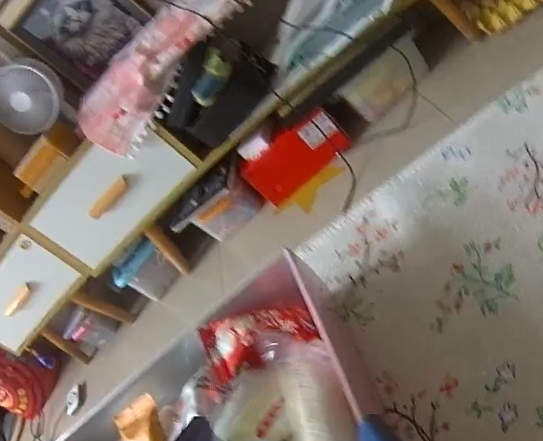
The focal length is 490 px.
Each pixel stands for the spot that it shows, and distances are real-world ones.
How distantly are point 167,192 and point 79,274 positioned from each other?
12.24 inches

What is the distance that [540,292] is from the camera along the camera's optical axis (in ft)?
0.66

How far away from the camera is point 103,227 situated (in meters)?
1.06

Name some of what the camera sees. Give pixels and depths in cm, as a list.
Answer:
- roll [317,415]: 17.9 cm

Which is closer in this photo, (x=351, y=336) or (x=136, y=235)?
(x=351, y=336)

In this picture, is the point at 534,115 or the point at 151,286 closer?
the point at 534,115

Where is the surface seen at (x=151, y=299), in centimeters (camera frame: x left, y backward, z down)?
(31.1, -123.1, 19.7)

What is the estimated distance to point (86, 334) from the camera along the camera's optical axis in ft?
4.16

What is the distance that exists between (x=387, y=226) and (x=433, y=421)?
0.14 m

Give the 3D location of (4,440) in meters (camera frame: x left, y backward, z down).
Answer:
(0.956, -1.411, 0.728)

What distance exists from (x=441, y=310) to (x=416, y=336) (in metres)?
0.02

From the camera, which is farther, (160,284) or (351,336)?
(160,284)

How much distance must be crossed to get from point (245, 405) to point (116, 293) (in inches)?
43.66

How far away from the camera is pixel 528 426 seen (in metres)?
0.16

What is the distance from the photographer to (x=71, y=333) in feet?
4.12

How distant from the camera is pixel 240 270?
104.6 centimetres

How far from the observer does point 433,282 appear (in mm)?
248

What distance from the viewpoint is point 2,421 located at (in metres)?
1.47
